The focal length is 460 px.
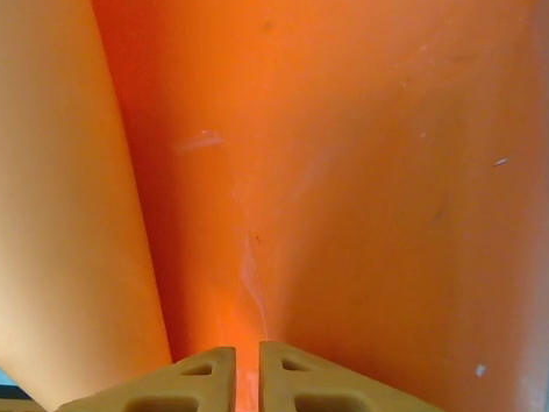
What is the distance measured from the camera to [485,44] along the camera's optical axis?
10.9cm

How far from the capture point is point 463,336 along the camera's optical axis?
125mm

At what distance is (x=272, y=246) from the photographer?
13.7 cm

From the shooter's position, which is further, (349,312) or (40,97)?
(349,312)

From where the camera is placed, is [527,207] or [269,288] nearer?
[527,207]

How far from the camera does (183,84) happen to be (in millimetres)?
140

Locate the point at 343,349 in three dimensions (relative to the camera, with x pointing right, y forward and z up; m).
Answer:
(0.020, 0.132, -0.041)

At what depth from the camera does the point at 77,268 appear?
0.383 ft

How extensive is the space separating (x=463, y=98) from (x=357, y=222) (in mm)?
41

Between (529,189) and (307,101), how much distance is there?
0.198 feet

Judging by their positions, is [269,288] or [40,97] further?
[269,288]

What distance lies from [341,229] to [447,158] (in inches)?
1.31

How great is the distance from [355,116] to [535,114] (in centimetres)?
4.3

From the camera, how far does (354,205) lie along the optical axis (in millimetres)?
126

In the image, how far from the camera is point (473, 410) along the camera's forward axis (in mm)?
130

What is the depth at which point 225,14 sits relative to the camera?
12.9cm

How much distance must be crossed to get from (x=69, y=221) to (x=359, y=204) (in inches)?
3.03

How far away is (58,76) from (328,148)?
0.072 metres

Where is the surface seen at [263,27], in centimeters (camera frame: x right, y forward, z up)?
(-0.3, 12.6, 5.0)

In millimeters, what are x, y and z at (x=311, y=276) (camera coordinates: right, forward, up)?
(11, 133, -20)

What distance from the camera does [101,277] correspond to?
0.121m
